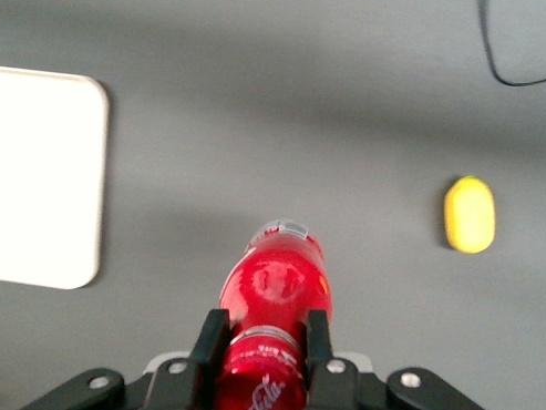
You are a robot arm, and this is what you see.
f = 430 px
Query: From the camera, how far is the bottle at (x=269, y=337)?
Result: 13.0 cm
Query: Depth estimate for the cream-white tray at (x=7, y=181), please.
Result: 54.2 cm
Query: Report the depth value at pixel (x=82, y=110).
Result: 52.2 cm
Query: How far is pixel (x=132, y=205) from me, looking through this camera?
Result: 53.6 cm
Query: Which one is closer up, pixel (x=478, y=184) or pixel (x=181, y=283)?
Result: pixel (x=478, y=184)
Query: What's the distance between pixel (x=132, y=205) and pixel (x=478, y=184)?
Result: 41.2 cm
